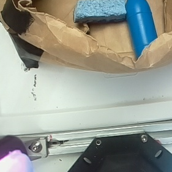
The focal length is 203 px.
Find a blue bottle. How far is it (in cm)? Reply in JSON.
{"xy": [139, 19], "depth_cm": 25.5}
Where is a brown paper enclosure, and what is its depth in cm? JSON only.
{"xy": [65, 46], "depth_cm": 16.4}
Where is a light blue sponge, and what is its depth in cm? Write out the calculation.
Position in the image: (100, 10)
Edge pixels: (74, 11), (125, 9)
Size in the image = √((125 - 74)² + (11 - 9)²) = 51 px
True size ≈ 6.6 cm
Distance = focal length · true size / size in the image = 203 · 6.6 / 51 = 26.3 cm
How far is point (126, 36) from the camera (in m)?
0.28
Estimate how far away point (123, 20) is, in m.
0.28
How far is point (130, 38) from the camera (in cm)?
27.8
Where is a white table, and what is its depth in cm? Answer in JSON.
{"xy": [114, 98], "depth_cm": 27.8}
